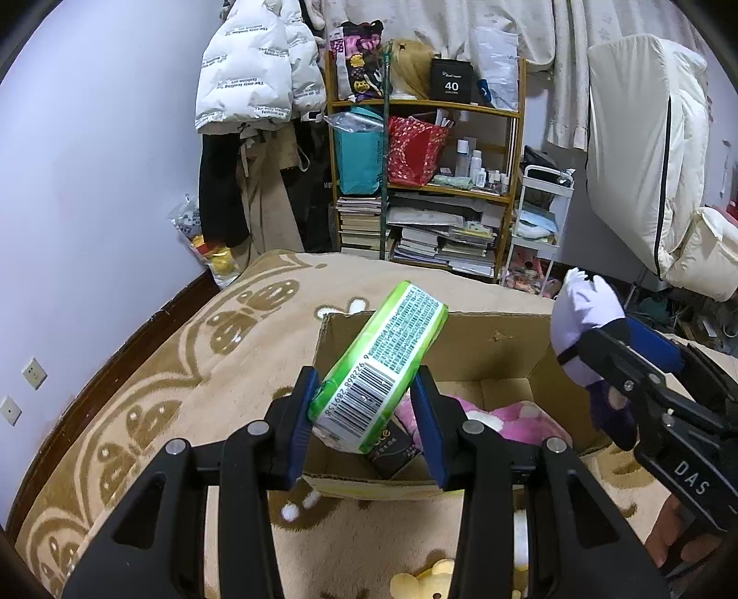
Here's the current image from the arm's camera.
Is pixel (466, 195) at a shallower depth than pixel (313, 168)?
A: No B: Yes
B
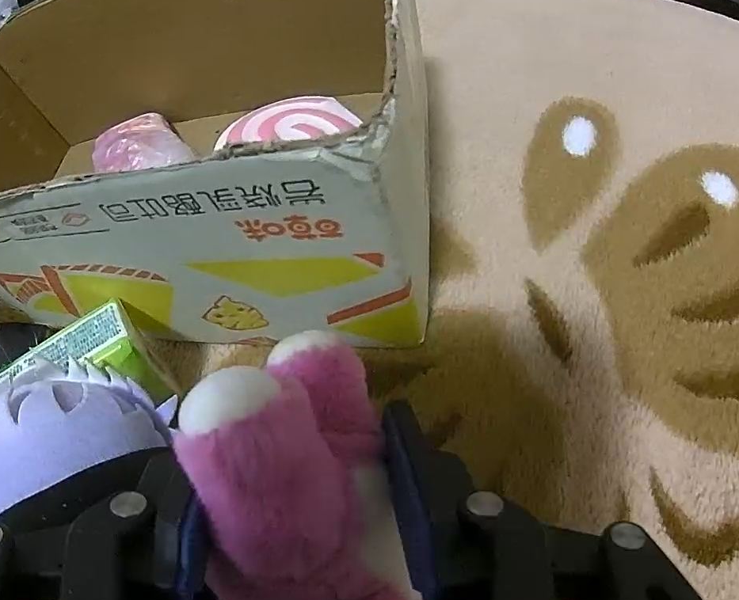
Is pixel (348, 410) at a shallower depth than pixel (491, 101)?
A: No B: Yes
B
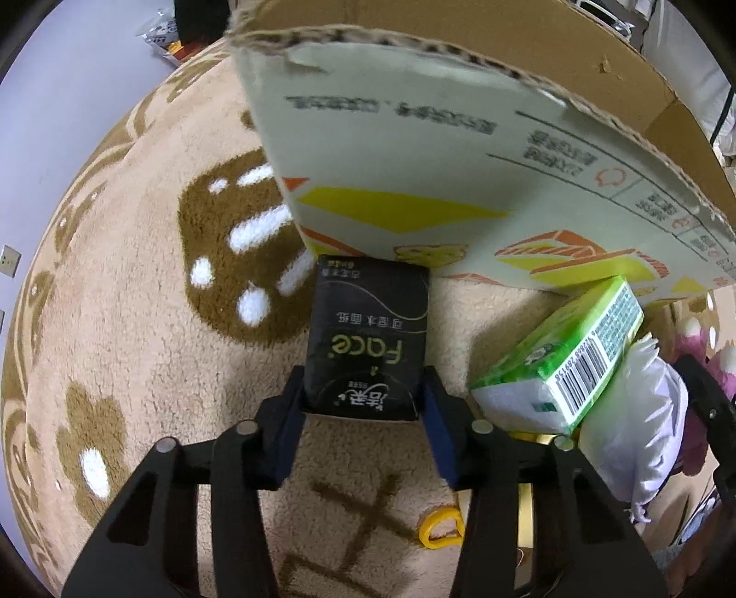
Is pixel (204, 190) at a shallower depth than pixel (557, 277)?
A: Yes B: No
B
